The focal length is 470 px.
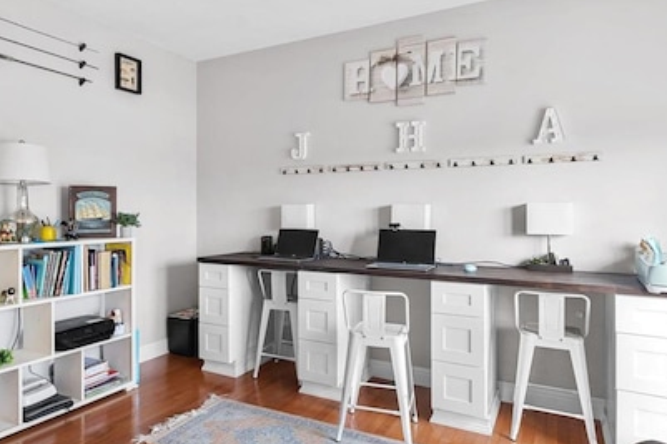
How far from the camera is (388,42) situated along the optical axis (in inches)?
142

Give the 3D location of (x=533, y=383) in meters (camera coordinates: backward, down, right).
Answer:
(-3.21, 1.07, 1.30)

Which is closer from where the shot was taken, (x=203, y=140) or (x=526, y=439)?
(x=526, y=439)

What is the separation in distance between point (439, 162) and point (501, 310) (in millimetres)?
1110

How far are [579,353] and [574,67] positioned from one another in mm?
1766

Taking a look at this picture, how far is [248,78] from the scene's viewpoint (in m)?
4.17

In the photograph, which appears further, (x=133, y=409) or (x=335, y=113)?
(x=335, y=113)

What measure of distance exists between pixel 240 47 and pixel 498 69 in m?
2.15

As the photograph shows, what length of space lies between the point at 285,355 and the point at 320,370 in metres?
0.91

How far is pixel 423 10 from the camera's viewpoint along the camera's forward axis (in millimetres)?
3432

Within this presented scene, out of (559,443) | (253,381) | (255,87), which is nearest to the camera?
(559,443)

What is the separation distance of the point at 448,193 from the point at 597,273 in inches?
40.9

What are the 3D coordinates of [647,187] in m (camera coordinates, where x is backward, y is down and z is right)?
(-2.95, -0.21, 1.85)

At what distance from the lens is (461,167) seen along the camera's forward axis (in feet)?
11.1

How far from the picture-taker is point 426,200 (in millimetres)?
3502

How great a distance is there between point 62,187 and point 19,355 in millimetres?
1164

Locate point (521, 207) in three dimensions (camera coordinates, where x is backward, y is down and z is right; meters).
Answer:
(-3.23, -0.10, 1.23)

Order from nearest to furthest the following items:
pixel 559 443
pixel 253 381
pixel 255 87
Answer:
pixel 559 443, pixel 253 381, pixel 255 87

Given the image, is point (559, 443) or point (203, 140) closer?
point (559, 443)

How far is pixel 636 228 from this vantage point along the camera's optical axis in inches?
117

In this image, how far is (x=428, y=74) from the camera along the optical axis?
3.48m

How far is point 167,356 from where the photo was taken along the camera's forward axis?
3955 millimetres

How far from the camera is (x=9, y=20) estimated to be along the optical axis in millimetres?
2834
